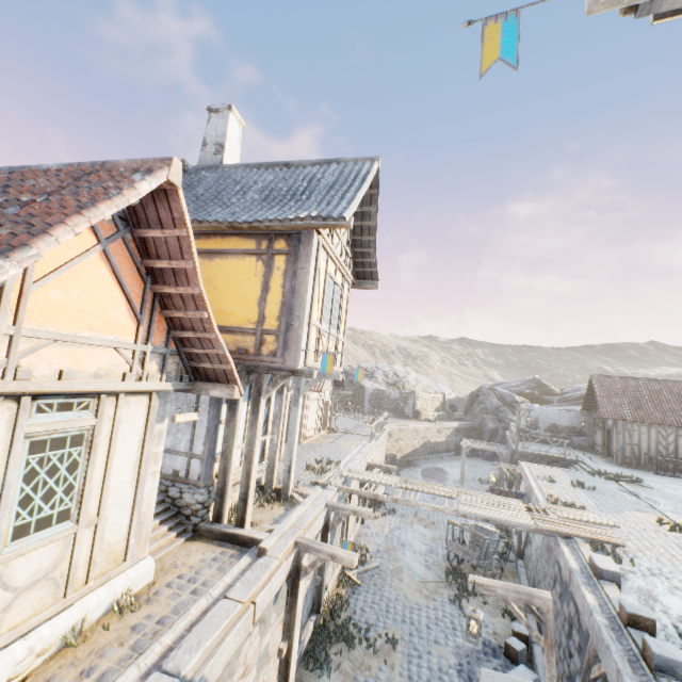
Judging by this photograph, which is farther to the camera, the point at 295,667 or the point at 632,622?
the point at 295,667

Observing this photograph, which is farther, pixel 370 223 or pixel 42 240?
pixel 370 223

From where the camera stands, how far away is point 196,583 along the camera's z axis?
6.01 m

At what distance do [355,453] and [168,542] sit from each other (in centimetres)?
1158

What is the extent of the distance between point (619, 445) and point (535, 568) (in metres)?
15.8

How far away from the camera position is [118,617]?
505 centimetres

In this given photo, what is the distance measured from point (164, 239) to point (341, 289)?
5772 mm

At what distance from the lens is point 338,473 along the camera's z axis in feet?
43.2

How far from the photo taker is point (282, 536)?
7.75m

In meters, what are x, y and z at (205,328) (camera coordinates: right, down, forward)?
(-2.27, -0.20, 5.70)

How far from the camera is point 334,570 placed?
12.1m

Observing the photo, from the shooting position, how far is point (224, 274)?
7855 millimetres

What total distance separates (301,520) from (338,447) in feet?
34.1

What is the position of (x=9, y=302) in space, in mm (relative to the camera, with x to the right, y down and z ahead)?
(-3451, -404, 3545)

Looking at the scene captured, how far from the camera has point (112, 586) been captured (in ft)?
17.1

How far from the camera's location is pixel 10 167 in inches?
196

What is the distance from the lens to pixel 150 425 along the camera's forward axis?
582 cm

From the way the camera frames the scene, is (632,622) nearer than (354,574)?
Yes

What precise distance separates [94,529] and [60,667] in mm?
1493

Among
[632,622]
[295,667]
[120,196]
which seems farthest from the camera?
[295,667]

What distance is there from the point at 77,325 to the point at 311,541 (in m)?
6.38

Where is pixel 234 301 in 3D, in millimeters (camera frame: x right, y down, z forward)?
(-2396, -903, 7707)

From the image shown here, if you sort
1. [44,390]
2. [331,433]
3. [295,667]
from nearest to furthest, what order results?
1. [44,390]
2. [295,667]
3. [331,433]
